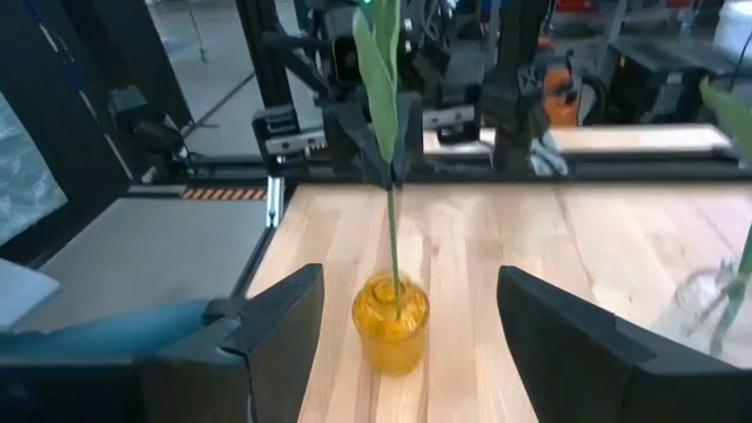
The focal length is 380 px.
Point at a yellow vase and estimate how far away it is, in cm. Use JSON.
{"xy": [393, 334], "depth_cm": 33.3}
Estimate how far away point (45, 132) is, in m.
1.827
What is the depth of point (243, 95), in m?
3.293
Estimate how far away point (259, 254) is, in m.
0.531
